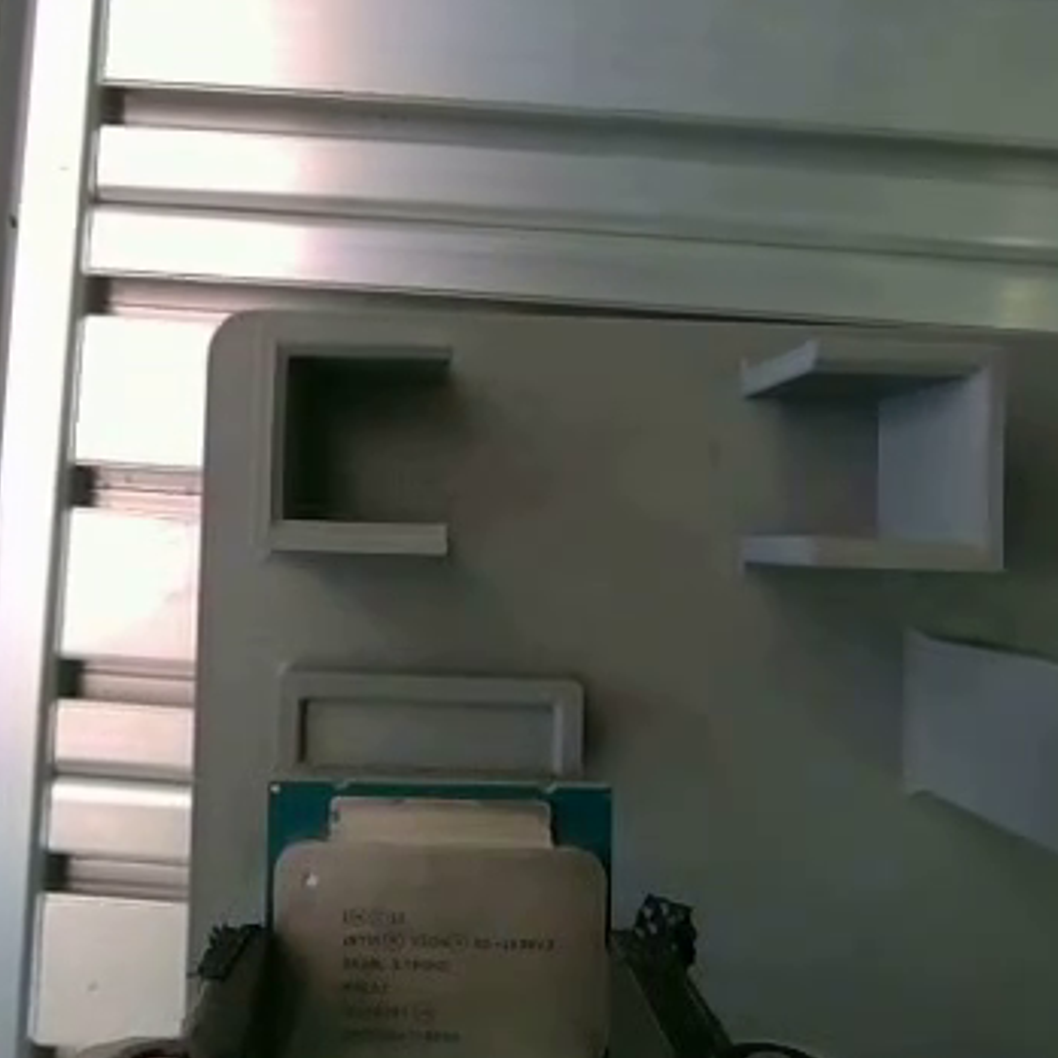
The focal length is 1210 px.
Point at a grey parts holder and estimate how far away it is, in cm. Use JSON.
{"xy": [904, 411], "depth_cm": 22.8}
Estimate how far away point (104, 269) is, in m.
0.25
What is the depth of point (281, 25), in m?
0.25
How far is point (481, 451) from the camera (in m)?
0.24
